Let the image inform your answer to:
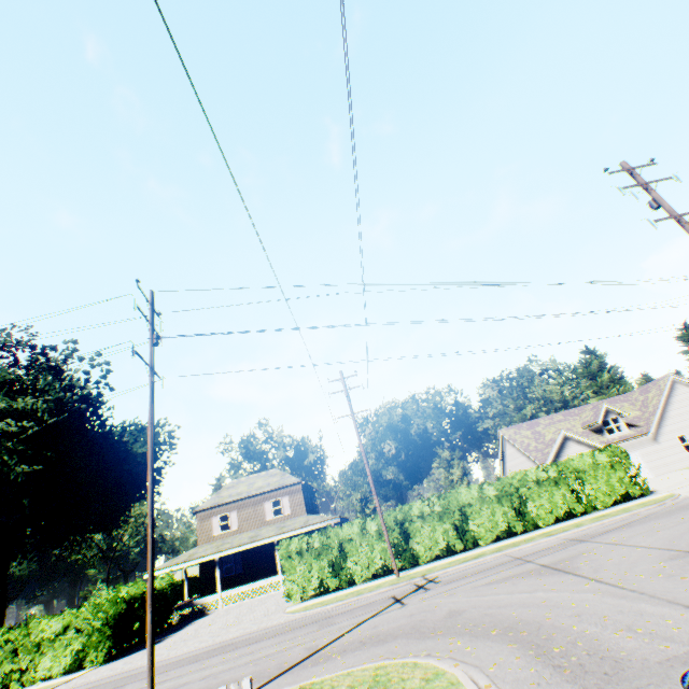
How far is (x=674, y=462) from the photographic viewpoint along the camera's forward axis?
1181 inches

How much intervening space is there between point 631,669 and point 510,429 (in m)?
34.4

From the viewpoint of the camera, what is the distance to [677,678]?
15.6 feet

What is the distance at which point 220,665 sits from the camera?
38.6 feet

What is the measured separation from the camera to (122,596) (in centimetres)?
2036

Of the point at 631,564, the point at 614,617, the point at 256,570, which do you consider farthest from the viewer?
the point at 256,570

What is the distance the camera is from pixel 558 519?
22.0 meters

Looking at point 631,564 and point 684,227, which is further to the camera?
point 684,227

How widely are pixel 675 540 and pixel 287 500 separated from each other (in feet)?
93.4

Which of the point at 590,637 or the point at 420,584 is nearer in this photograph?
the point at 590,637

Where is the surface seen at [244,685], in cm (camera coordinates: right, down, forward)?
(-156, 534, 540)

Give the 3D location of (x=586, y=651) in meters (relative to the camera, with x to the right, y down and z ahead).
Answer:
(4.27, 5.43, 6.08)

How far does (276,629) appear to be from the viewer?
14.7m

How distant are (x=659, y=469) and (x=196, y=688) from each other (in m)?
37.2

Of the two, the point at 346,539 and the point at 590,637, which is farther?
the point at 346,539

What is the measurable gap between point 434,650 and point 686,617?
4.91 m

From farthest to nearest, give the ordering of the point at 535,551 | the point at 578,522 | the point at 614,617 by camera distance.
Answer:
the point at 578,522 → the point at 535,551 → the point at 614,617

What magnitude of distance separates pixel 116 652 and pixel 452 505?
21701 millimetres

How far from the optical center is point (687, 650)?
209 inches

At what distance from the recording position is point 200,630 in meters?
20.1

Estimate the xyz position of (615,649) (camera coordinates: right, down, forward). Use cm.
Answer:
(463, 522, 589)

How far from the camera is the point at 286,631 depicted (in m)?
13.8

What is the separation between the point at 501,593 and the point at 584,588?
8.14ft
